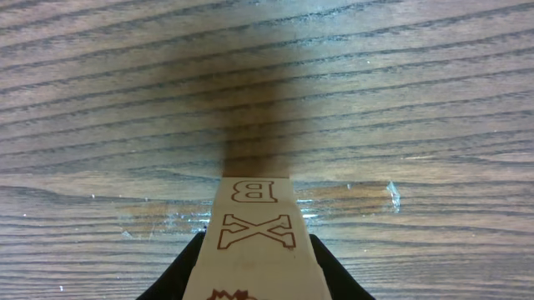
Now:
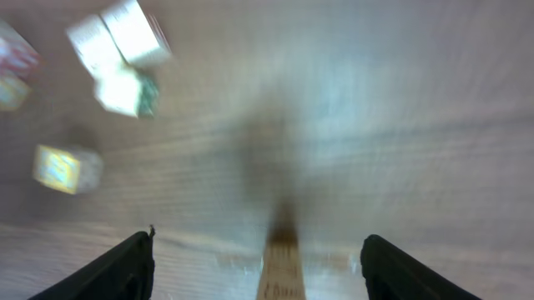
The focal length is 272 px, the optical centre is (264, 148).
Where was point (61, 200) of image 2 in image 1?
out of view
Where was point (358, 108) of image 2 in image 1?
out of view
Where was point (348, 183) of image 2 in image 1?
[398, 27]
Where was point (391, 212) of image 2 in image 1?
[482, 88]
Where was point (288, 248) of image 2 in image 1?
[271, 179]
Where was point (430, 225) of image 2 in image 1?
out of view
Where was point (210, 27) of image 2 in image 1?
out of view
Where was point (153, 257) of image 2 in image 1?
on the gripper
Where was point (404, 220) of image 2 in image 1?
[505, 101]
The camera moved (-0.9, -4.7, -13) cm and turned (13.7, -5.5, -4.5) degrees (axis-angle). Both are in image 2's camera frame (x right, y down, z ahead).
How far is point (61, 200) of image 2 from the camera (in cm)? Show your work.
Same point in image 1: out of view, so can't triangulate
Depth by eye ≈ 26.0 cm
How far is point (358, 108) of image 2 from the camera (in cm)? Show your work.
Same point in image 1: out of view, so can't triangulate
Depth by eye ≈ 23.0 cm
